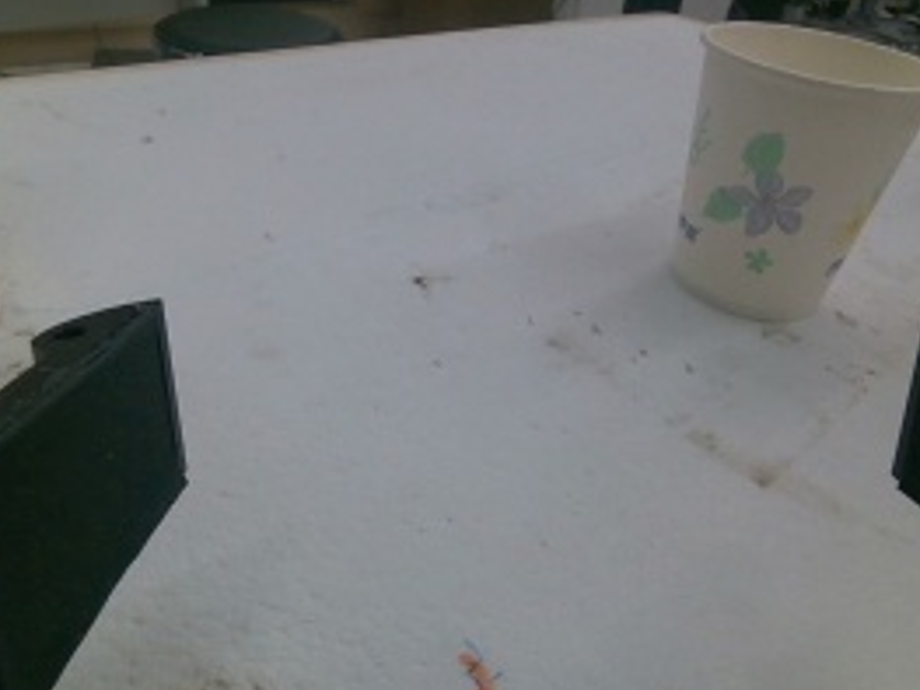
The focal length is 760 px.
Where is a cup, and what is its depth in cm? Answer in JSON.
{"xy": [816, 99], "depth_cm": 20.8}
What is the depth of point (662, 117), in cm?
43.9
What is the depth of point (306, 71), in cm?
42.9
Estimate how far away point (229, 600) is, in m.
0.143
